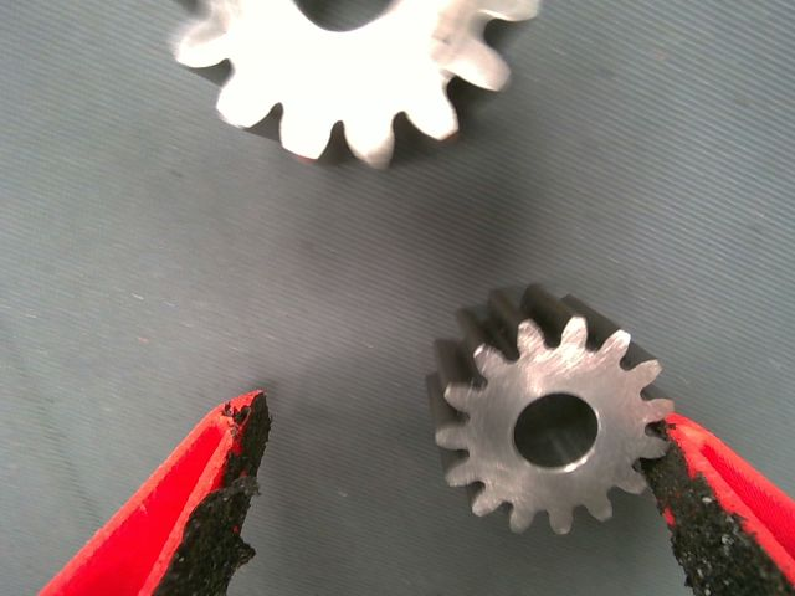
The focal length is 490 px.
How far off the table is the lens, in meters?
0.102

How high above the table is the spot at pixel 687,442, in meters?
0.031

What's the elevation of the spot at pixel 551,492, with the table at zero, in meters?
0.029

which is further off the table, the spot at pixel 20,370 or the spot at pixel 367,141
spot at pixel 367,141

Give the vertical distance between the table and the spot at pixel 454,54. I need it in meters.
0.029

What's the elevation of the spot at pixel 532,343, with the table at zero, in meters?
0.029

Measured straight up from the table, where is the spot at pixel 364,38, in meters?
0.029

